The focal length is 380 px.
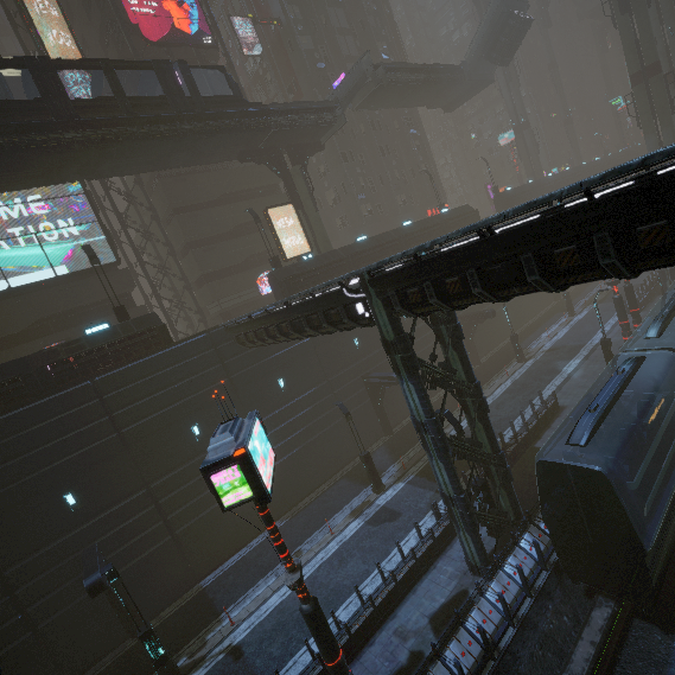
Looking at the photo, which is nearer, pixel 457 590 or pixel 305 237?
pixel 457 590

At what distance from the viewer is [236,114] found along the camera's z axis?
2445 cm

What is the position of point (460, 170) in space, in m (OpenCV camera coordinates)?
(25.69, -34.74, 78.22)

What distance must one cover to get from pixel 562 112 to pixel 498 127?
12.9 meters

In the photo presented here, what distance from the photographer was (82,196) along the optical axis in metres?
28.0

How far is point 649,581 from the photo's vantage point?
10.3m

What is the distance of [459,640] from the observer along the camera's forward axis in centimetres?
1140

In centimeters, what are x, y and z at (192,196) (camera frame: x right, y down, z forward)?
(-1224, -1198, 3267)

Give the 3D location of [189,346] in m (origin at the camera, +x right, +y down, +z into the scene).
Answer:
(-8.10, 0.52, 21.05)

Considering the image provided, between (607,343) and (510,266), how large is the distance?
19.8m

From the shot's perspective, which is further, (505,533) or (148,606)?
(148,606)

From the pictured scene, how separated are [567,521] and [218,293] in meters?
29.2

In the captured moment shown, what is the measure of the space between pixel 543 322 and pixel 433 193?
2186 cm

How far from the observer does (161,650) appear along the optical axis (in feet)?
49.8

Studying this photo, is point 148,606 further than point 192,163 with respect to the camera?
No

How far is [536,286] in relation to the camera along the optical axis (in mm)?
7852

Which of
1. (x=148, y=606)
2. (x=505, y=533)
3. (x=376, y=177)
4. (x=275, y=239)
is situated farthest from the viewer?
(x=376, y=177)

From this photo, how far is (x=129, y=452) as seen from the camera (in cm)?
1940

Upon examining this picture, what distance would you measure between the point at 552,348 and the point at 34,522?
116 ft

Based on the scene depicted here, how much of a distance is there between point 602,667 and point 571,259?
1194 cm

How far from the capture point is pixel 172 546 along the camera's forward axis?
19.7 m

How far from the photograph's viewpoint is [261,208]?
119ft

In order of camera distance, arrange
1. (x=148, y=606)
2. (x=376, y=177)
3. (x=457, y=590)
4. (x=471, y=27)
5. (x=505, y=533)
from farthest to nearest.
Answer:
1. (x=471, y=27)
2. (x=376, y=177)
3. (x=148, y=606)
4. (x=505, y=533)
5. (x=457, y=590)
